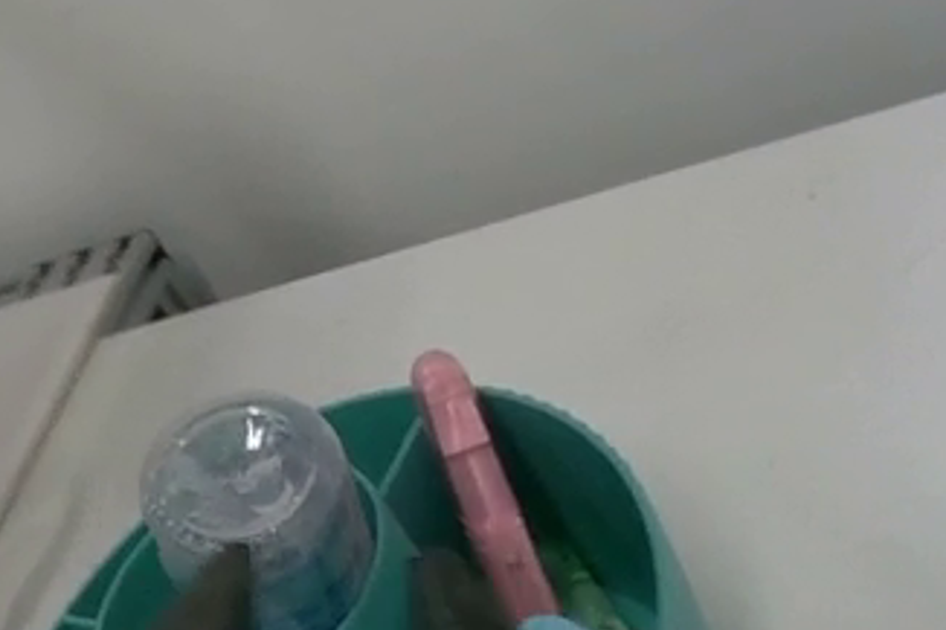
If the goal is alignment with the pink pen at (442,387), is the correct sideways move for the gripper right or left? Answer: right
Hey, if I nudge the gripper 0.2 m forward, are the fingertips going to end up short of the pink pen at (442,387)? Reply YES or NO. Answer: NO
